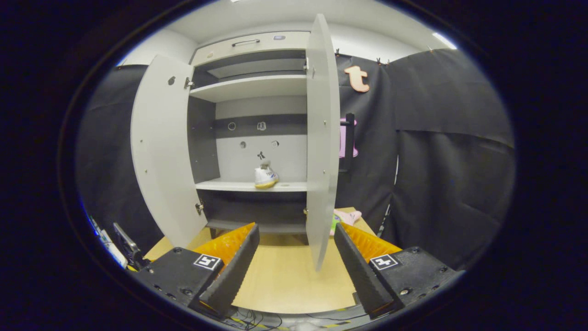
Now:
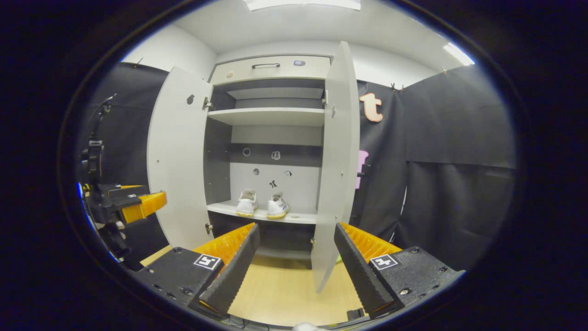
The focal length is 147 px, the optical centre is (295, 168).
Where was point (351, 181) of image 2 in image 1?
[335, 128]
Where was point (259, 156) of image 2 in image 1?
[245, 129]
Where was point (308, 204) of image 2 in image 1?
[297, 173]
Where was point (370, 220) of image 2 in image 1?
[364, 190]
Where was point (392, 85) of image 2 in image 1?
[378, 60]
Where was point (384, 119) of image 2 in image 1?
[371, 90]
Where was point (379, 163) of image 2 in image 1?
[368, 132]
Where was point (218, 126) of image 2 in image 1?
[201, 104]
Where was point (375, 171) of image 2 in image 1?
[365, 140]
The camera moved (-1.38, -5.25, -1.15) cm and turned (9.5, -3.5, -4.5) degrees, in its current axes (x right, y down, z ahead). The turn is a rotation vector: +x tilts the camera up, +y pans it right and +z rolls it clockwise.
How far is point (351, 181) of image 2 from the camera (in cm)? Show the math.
Same point in image 1: (335, 128)
Lens distortion: too large to triangulate
Depth ≈ 22.6 cm
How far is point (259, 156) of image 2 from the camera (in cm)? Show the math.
Same point in image 1: (245, 129)
Lens distortion: too large to triangulate
Depth ≈ 76.7 cm
